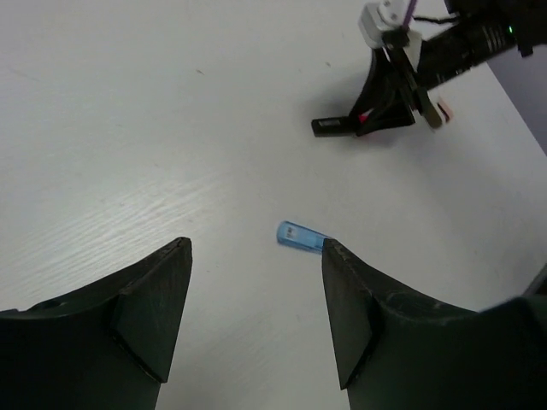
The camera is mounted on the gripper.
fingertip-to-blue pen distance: 257 millimetres
